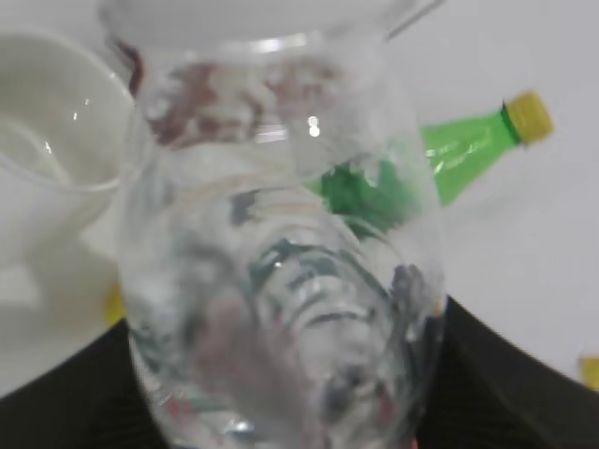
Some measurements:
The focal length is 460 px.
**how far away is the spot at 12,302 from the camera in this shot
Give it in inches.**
about 8.5 inches

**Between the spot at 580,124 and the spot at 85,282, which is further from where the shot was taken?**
the spot at 580,124

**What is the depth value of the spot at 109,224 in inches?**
about 10.7 inches

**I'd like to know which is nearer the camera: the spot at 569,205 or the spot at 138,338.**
the spot at 138,338

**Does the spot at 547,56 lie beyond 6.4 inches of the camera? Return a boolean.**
true

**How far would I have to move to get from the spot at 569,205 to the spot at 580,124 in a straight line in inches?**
about 2.5 inches

